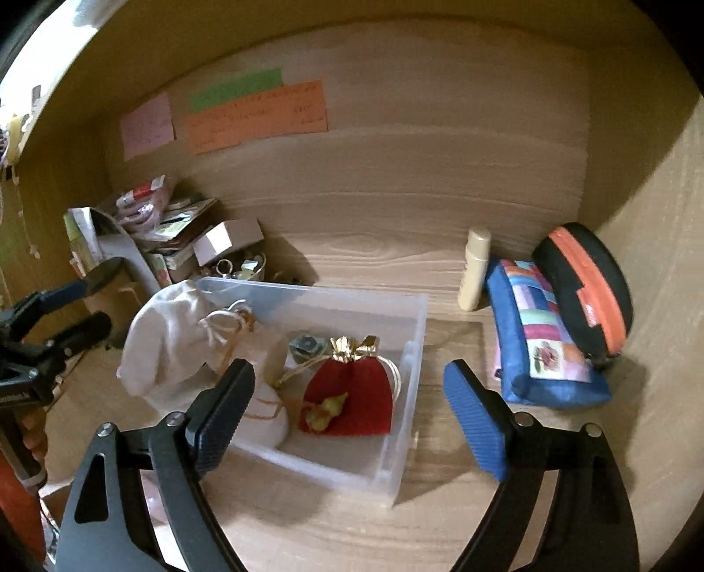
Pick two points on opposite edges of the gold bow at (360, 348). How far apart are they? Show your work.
True size ≈ 3.9 cm
Opposite edges: (332, 350), (377, 348)
Size in the image = √((377 − 332)² + (350 − 348)²) = 45 px
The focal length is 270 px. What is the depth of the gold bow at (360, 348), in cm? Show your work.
Depth = focal length × true size ÷ size in the image = 270 × 3.9 ÷ 45 = 23.4 cm
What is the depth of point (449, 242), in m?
0.320
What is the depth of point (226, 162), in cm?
31.6
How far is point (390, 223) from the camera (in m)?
0.325
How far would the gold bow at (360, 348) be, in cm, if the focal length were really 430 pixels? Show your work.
Depth = focal length × true size ÷ size in the image = 430 × 3.9 ÷ 45 = 37.3 cm
